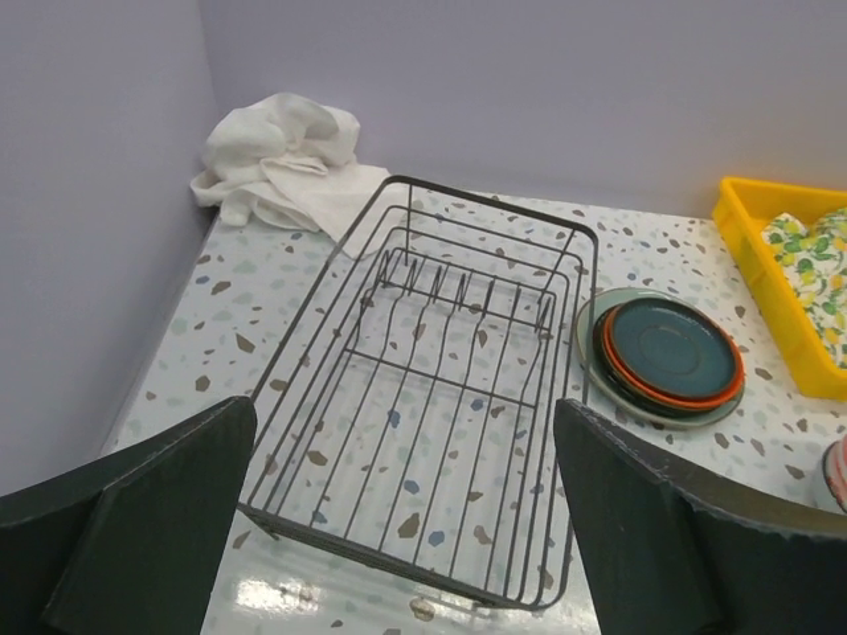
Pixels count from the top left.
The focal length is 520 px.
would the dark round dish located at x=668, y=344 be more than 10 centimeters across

yes

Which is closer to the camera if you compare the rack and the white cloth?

rack

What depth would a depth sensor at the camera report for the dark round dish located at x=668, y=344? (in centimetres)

57.4

